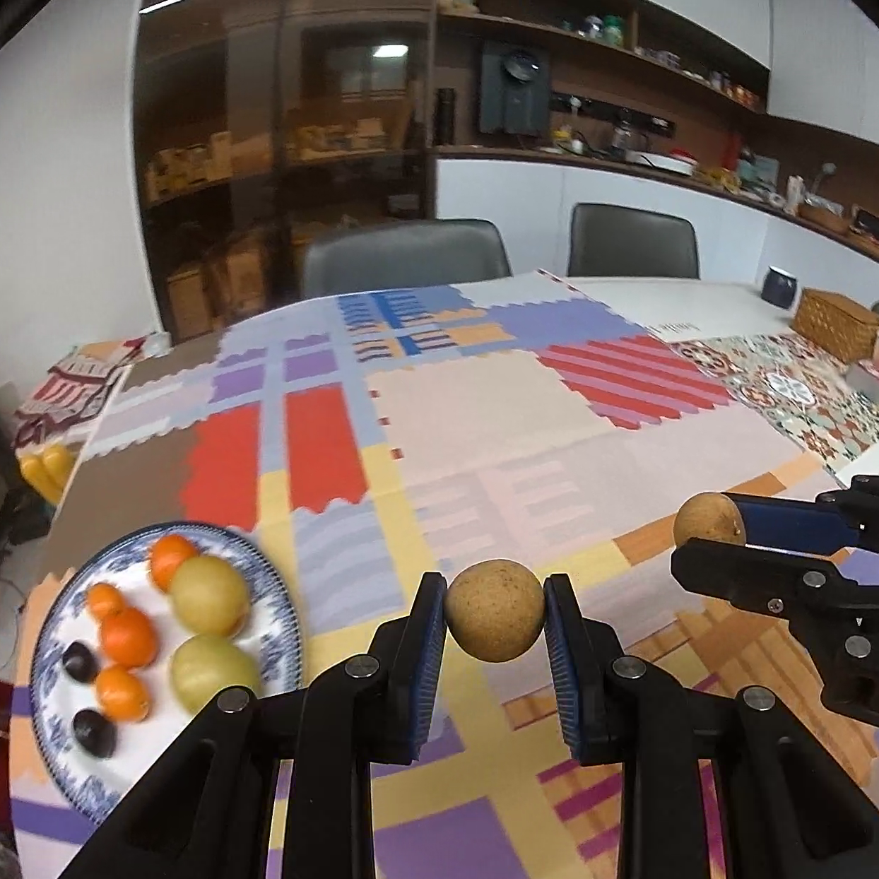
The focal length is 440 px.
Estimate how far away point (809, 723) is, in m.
0.175
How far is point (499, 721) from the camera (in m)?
0.191
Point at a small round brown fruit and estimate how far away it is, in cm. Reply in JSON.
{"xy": [496, 609], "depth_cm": 10.6}
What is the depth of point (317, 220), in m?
1.064
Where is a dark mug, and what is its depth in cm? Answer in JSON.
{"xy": [781, 287], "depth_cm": 79.0}
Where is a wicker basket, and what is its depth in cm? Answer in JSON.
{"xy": [836, 321], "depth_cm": 60.0}
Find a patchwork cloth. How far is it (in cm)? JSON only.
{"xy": [499, 432], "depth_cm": 36.5}
